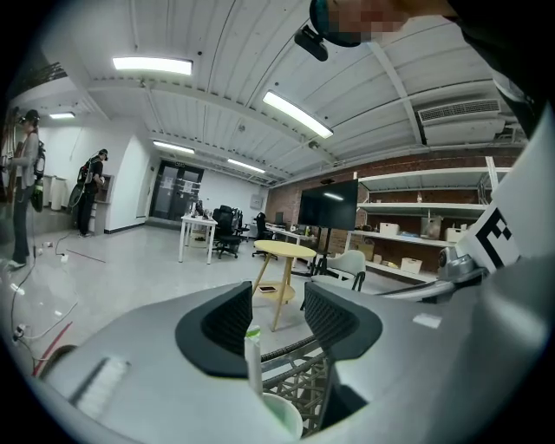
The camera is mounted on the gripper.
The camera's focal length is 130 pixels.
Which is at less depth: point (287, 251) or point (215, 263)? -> point (287, 251)
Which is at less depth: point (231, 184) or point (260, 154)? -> point (260, 154)
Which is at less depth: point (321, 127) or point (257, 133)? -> point (321, 127)
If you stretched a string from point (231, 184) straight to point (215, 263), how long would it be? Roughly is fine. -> 3.5 metres
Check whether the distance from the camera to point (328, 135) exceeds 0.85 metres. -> yes
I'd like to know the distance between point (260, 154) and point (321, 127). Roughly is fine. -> 2.4 metres
